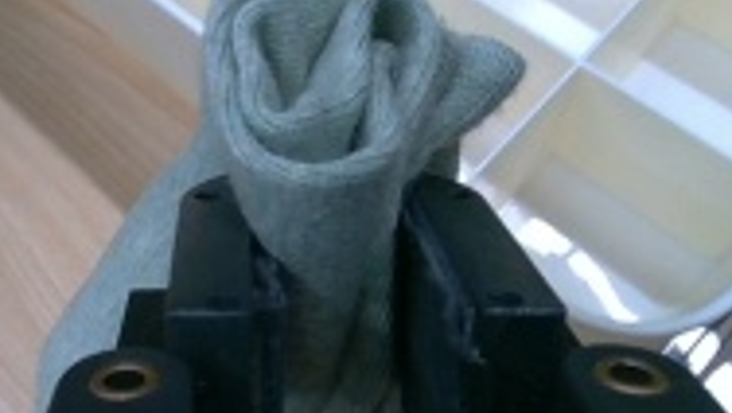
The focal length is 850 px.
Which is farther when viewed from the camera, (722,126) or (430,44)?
(722,126)

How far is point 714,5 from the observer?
0.27 metres

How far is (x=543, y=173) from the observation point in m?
0.26

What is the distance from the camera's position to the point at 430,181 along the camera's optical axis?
3.90 inches

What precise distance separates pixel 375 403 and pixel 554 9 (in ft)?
0.72

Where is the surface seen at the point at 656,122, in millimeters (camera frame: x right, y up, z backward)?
(71, 21, -222)

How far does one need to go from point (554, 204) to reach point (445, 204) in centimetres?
17.2

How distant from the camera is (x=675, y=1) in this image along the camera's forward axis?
0.880 feet

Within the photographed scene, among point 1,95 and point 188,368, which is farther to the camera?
point 1,95

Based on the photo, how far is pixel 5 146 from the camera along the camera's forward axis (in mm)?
279

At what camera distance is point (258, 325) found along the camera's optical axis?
7.5cm

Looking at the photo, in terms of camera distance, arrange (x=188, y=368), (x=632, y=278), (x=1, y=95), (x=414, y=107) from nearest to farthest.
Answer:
(x=188, y=368) → (x=414, y=107) → (x=632, y=278) → (x=1, y=95)

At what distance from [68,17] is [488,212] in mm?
252

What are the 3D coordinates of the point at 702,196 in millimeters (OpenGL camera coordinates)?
(85, 3, -230)

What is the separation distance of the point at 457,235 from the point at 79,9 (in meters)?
0.25

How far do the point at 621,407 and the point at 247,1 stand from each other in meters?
0.06

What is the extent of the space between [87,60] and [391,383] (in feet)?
0.76

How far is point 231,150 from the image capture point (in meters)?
0.09

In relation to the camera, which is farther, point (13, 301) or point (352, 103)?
point (13, 301)

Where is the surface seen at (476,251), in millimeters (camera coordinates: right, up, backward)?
(10, -4, -83)

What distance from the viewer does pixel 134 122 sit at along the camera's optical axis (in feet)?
0.92

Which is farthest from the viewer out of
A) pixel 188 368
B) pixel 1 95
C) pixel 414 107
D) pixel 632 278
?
pixel 1 95

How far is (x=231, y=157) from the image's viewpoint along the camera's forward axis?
85 mm
